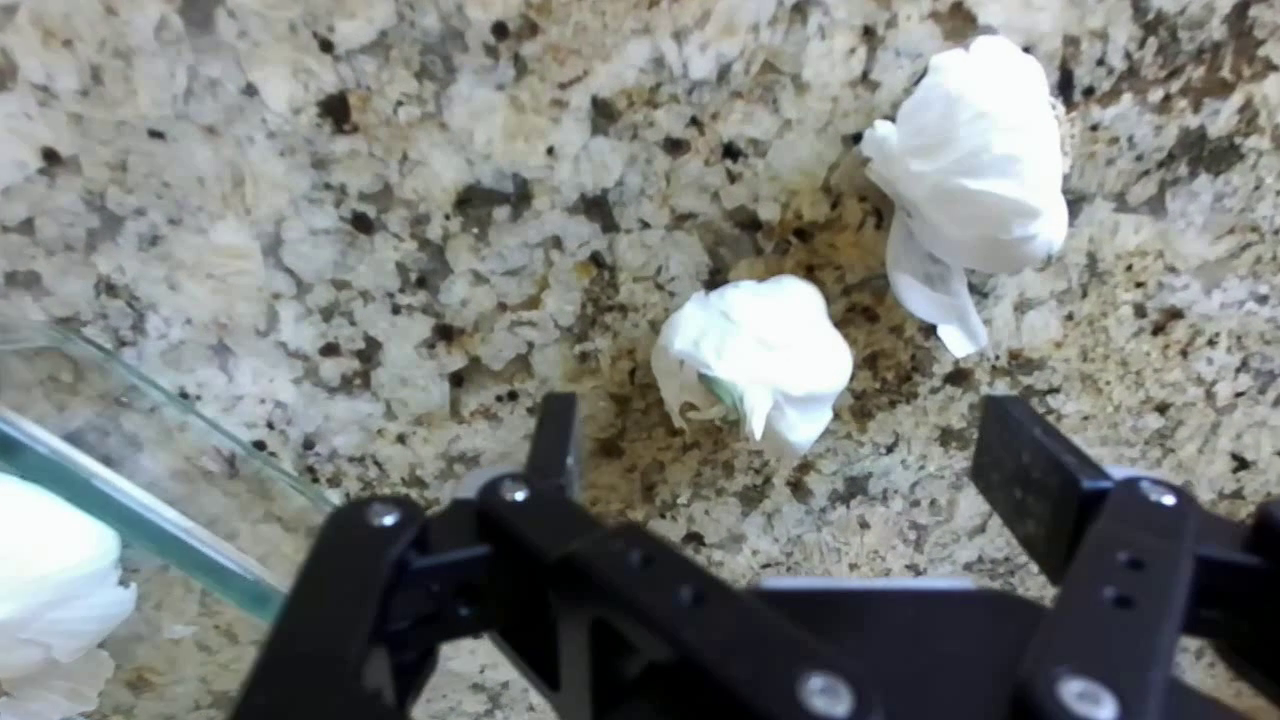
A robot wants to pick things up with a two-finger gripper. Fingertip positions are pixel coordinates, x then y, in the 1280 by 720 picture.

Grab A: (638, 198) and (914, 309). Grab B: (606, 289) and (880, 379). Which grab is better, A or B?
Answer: B

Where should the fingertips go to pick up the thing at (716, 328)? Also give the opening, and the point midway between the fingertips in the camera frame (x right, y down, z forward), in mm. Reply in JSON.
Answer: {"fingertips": [[626, 400], [860, 287]], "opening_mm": 71, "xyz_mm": [26, -5, 203]}

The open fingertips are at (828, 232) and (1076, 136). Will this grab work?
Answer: Yes

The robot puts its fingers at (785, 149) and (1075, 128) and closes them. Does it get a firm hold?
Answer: Yes

